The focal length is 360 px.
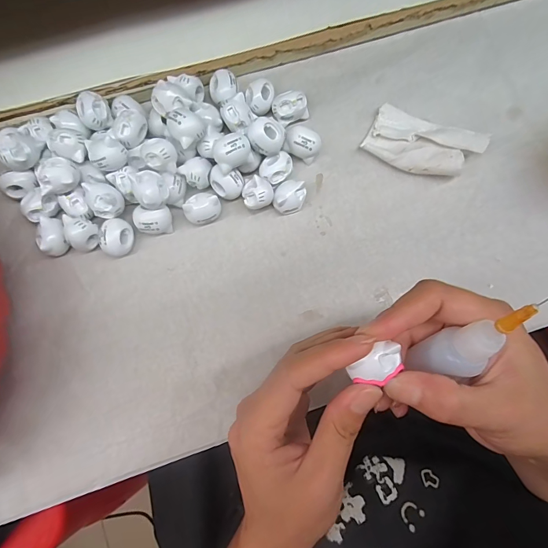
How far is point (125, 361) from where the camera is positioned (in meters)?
0.250

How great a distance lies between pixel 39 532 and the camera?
452 mm

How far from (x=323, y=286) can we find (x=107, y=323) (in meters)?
0.154

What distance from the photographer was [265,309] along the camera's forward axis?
25.6 centimetres

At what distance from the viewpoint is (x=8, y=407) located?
241 mm

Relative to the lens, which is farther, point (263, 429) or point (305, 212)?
point (305, 212)

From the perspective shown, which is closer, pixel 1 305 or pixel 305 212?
pixel 1 305

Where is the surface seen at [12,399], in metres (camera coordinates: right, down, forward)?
(-0.176, 0.084, 0.242)

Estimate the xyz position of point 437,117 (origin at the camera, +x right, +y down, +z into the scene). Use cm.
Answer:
(12.6, -12.1, 27.9)

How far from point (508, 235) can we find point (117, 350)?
0.291m

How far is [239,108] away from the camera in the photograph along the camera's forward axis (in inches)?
10.00

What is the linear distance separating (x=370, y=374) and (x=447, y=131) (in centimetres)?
20.3

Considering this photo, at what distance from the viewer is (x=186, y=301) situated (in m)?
0.255

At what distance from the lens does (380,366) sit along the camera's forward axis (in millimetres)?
161

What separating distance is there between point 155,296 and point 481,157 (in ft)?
0.861

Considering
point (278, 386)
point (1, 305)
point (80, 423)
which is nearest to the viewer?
point (278, 386)

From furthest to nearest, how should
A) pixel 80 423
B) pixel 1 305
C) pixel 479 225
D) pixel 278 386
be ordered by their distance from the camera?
pixel 479 225 > pixel 80 423 > pixel 1 305 > pixel 278 386

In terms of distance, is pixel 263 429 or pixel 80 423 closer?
pixel 263 429

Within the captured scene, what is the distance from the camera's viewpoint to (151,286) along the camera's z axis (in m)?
0.257

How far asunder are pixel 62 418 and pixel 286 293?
172 mm

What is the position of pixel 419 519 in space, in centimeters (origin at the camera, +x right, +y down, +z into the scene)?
(9.2, 15.5, 22.8)

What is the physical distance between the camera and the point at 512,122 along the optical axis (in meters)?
0.277

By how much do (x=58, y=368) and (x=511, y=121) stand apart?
378mm
